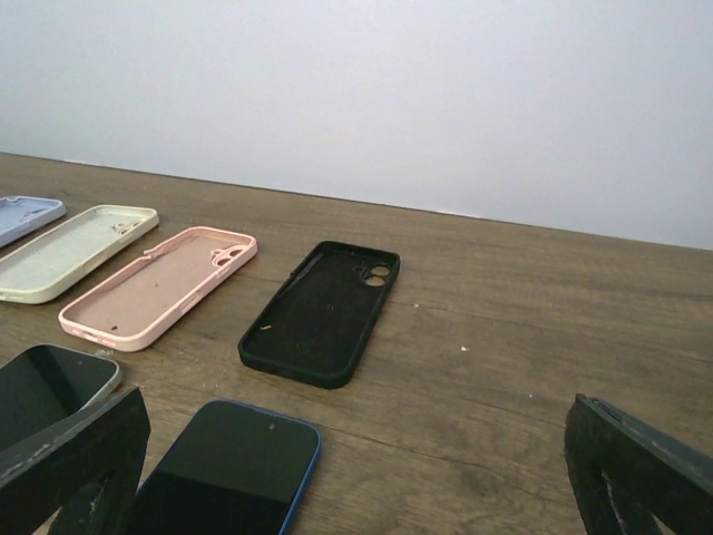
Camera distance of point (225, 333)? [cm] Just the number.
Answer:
29.9
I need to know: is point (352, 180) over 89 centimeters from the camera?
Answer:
no
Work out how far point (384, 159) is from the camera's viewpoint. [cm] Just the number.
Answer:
49.4
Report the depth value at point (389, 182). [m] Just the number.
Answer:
0.508
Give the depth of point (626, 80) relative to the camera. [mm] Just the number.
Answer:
392
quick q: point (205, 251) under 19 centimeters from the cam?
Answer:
no
